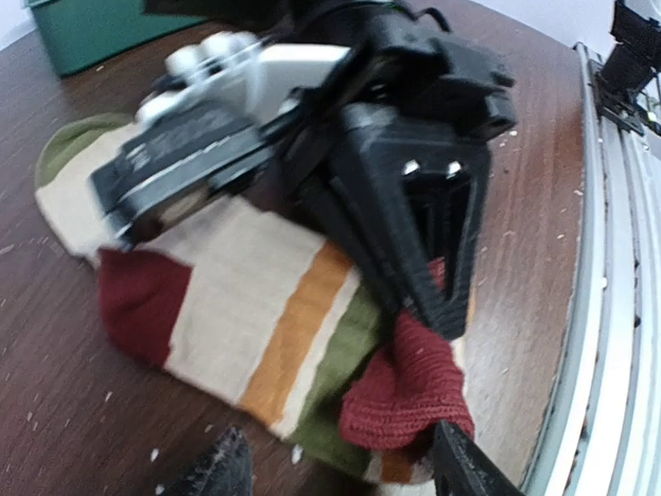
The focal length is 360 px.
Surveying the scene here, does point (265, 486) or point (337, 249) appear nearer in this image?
point (265, 486)

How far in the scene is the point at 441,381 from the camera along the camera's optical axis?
101 millimetres

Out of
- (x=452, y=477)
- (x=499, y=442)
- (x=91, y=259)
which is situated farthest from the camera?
(x=91, y=259)

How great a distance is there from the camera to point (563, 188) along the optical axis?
0.217 meters

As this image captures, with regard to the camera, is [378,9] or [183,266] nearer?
[378,9]

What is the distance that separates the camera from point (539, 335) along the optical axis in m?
0.152

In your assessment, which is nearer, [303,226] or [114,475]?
[114,475]

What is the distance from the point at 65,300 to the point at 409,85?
0.578 feet

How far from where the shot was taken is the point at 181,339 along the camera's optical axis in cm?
13.3

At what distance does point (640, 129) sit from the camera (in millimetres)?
289

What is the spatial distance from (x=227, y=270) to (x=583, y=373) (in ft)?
0.596

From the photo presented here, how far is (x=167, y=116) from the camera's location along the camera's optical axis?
0.090m

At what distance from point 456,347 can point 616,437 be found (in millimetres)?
106

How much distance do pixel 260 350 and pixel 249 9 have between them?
0.479ft

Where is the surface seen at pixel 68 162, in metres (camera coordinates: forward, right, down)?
(0.181, -0.166, -0.055)

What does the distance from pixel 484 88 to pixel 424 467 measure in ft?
0.424

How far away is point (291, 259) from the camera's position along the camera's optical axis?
159 mm

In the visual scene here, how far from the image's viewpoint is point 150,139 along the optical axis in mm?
85

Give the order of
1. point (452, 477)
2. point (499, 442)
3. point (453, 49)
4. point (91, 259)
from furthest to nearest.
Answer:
point (91, 259) → point (499, 442) → point (453, 49) → point (452, 477)

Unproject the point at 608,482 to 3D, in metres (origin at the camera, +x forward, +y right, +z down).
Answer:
(0.109, 0.134, 0.113)

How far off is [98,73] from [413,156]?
30.4cm

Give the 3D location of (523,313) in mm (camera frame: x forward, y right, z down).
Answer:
(159, 97, 32)

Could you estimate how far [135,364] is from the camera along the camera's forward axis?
130 millimetres
